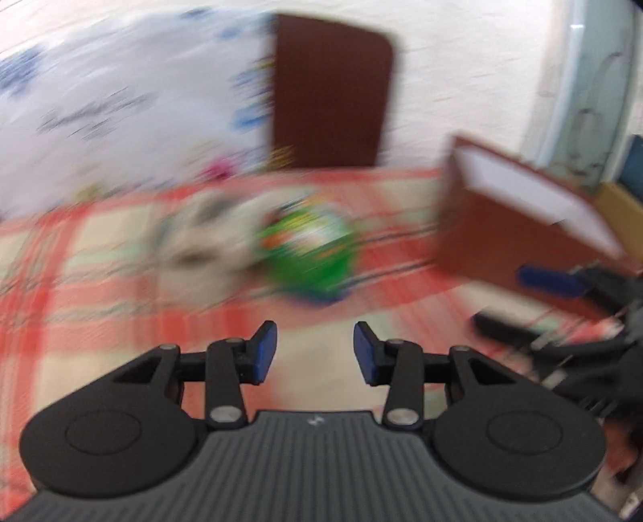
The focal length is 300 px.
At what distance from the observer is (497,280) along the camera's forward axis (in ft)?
0.870

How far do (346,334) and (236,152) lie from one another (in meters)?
0.293

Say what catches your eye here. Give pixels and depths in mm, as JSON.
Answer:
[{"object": "red checked tablecloth", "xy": [101, 289], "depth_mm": 223}, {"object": "green packet", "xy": [307, 250], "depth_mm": 220}]

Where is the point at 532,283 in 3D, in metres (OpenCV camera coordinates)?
(0.168, 0.020, 0.184)

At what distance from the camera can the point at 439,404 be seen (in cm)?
18.1

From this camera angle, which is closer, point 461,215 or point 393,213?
point 461,215

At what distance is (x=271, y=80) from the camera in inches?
13.49

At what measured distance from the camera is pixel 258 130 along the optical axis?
38.2 centimetres

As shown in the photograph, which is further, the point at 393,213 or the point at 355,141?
the point at 355,141

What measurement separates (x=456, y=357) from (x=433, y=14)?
0.528m

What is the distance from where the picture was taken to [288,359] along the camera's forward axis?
0.207m

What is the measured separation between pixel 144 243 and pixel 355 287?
0.711ft

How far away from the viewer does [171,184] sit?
382 mm

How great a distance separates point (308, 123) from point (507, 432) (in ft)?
1.389

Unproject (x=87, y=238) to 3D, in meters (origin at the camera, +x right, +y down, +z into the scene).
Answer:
(-0.255, -0.021, 0.269)

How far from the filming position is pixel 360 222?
346mm

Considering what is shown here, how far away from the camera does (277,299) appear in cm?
24.9

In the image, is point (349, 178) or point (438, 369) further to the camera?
point (349, 178)
